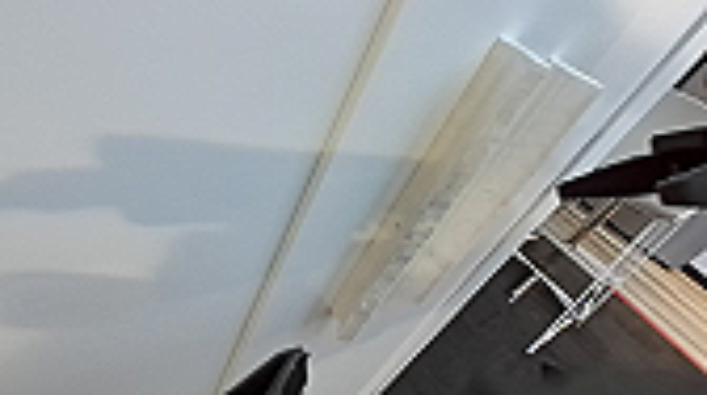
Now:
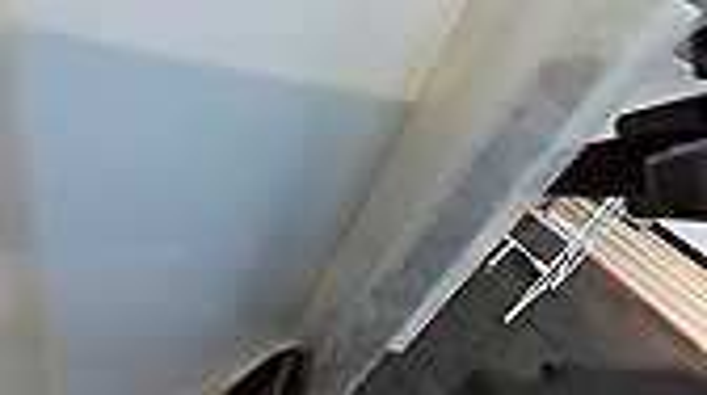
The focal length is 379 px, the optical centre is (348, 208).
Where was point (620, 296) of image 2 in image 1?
[648, 337]
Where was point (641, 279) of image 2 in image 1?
[671, 321]
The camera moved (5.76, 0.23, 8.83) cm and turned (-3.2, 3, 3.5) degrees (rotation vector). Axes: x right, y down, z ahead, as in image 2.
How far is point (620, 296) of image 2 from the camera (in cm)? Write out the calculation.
Same point in image 1: (648, 337)
Lens distortion: small
Corrected for the turn = (648, 337) rotated by (3.2, -3, -3.5) degrees = (619, 293)
Disparity in y = 293 - 296 = -3 px, too small to triangulate
Depth: about 223.5 cm
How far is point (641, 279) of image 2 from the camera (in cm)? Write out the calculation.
Same point in image 1: (671, 321)
Lens distortion: small
Corrected for the turn = (671, 321) rotated by (3.2, -3, -3.5) degrees = (640, 276)
Disparity in y = 276 - 279 = -3 px, too small to triangulate
Depth: about 248.5 cm
